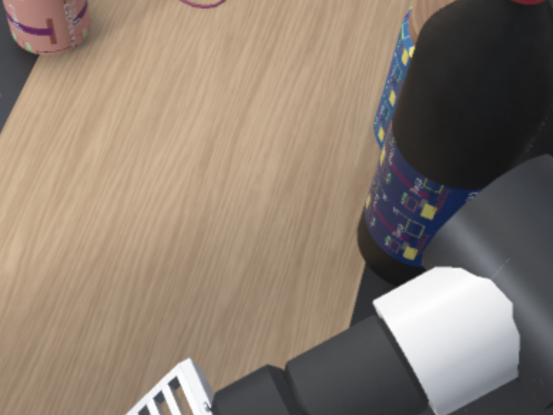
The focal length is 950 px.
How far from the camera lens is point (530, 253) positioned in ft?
1.265

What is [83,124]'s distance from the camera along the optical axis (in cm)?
79.1

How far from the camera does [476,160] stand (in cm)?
57.5

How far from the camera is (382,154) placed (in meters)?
0.654

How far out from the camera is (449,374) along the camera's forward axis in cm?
38.9

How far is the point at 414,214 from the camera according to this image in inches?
25.48

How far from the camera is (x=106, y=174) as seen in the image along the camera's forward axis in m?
0.769

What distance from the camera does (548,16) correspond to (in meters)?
0.513
